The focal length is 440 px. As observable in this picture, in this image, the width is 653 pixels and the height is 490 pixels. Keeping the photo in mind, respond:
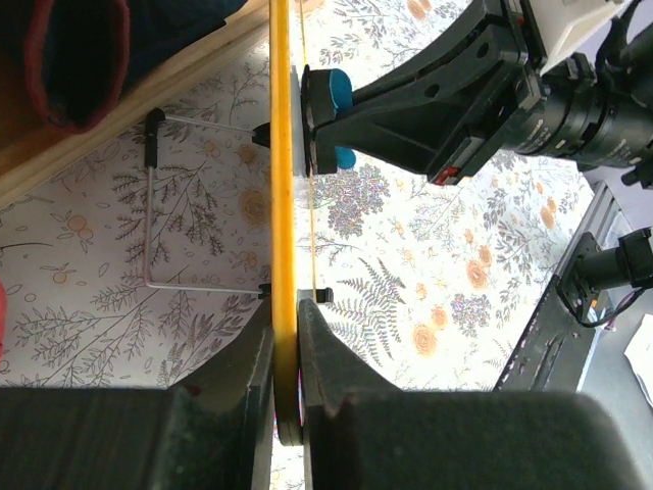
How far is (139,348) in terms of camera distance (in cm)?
30.9

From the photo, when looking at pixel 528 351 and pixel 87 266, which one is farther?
pixel 528 351

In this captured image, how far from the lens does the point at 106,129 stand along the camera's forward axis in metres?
0.319

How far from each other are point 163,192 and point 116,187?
0.037m

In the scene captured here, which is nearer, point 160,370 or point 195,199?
point 160,370

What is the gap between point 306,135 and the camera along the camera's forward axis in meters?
0.283

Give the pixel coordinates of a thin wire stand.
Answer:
[149,226]

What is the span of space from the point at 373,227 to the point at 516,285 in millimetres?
273

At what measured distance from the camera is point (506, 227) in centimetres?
67.4

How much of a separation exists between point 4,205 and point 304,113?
209 millimetres

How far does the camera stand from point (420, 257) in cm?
53.2

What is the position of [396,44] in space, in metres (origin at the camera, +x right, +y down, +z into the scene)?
(0.099, -0.289, 0.642)

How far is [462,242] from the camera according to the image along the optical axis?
592 millimetres

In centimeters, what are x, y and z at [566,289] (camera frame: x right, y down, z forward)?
(37.5, 7.0, 71.1)

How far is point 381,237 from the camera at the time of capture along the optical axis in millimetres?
500

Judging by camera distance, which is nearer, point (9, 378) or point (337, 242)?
point (9, 378)

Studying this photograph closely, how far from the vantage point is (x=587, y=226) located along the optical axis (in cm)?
84.3

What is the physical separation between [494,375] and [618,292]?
1.372ft
